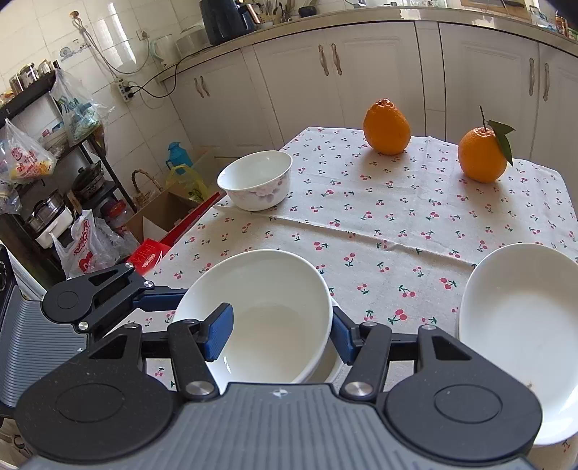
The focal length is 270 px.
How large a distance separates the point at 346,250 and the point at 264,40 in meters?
1.150

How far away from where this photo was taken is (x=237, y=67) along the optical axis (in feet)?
3.743

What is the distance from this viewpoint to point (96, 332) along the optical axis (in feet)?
0.464

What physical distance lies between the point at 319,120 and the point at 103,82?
134.6 cm

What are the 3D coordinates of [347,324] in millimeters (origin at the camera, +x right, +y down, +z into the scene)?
(29, 33, 112)

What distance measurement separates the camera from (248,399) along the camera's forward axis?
0.176 feet

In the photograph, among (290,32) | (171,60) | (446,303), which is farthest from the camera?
(171,60)

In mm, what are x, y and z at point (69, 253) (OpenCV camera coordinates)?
(-950, 24, 944)

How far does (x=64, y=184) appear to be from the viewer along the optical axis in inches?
46.53

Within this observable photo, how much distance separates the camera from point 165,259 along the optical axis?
1.223 feet

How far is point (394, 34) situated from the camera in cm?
66.6

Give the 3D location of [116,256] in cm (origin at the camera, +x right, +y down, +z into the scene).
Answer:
(-73.5, 3.3, 105.3)

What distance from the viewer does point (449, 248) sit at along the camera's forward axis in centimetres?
25.5

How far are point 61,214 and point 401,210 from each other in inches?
53.27

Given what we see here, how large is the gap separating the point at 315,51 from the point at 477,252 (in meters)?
1.049

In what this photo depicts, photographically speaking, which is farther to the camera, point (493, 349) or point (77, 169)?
point (77, 169)

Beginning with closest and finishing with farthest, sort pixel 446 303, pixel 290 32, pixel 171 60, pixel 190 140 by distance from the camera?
pixel 446 303
pixel 290 32
pixel 171 60
pixel 190 140

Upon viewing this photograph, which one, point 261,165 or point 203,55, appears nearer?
point 261,165

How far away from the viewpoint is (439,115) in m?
0.803

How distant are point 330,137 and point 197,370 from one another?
523mm

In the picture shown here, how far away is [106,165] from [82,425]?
4.735 feet

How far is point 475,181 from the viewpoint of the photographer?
316 mm

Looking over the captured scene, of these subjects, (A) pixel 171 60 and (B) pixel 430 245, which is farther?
(A) pixel 171 60
